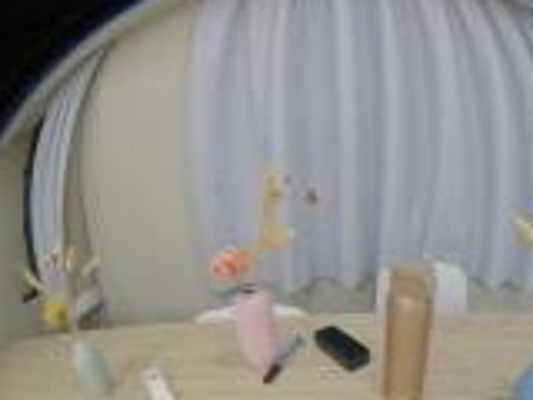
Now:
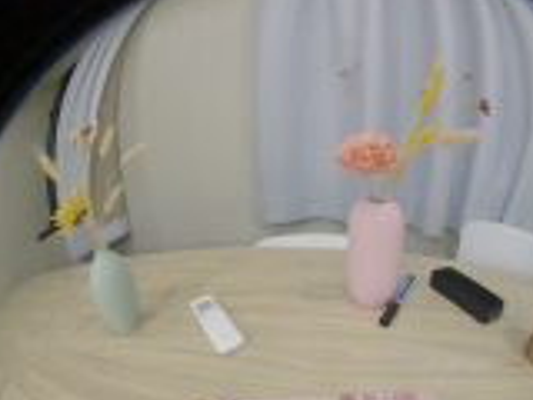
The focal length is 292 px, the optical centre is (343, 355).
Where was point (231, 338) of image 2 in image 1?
[167, 399]
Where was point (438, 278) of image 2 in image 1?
[319, 337]
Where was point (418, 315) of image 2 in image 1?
[296, 371]
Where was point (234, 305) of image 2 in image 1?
[172, 374]
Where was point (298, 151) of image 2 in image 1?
[230, 225]
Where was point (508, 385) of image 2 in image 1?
out of view
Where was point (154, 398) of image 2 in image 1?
out of view
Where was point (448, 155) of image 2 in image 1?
[354, 211]
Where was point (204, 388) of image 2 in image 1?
out of view
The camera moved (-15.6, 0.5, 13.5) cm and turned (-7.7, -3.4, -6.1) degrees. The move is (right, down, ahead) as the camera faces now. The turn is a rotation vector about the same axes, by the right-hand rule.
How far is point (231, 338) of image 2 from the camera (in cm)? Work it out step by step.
In image 1: (167, 399)
Lens distortion: too large to triangulate
Estimated depth ≈ 33.7 cm
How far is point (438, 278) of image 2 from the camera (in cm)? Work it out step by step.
In image 1: (319, 337)
Lens distortion: too large to triangulate
Estimated depth ≈ 42.8 cm
